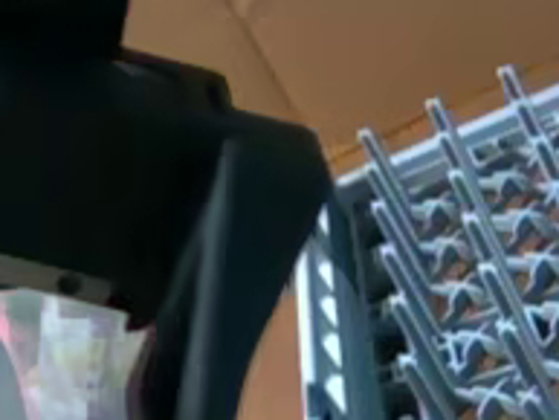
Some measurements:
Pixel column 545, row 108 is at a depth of 0.813 m.
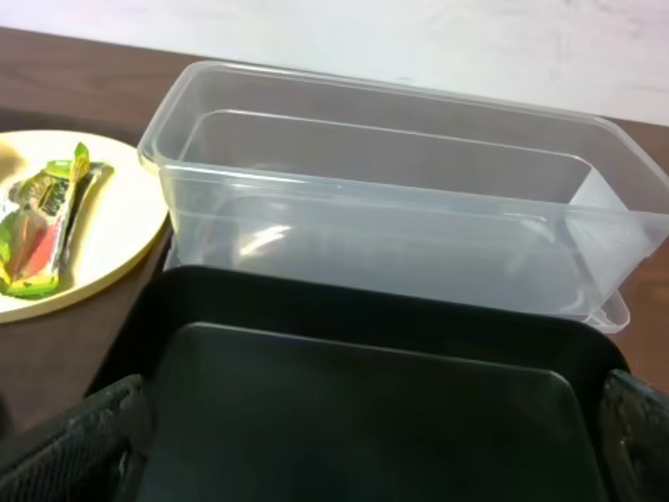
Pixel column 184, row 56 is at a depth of 0.569 m.
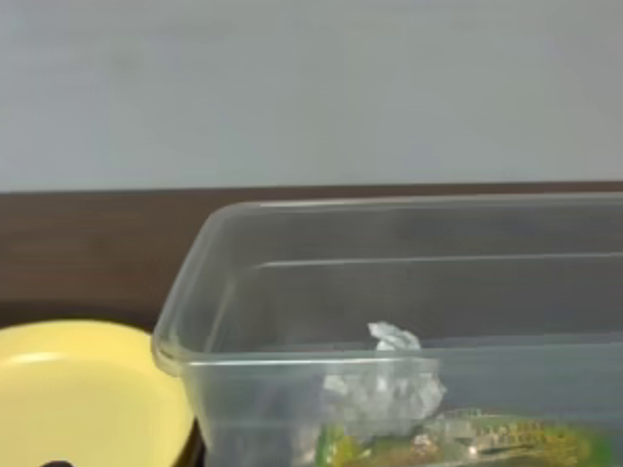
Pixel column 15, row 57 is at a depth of 0.613 m.
